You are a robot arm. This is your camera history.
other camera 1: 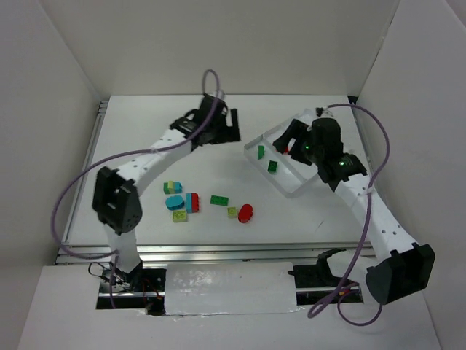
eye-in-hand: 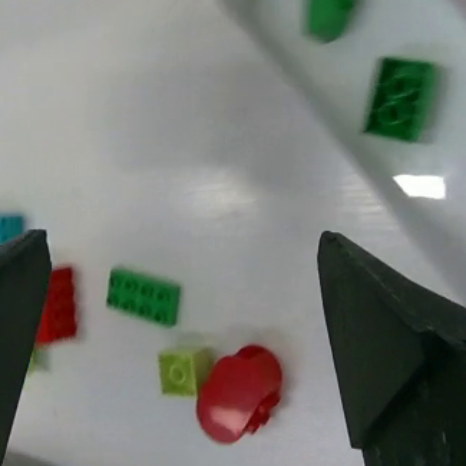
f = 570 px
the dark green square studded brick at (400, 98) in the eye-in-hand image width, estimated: 33 millimeters
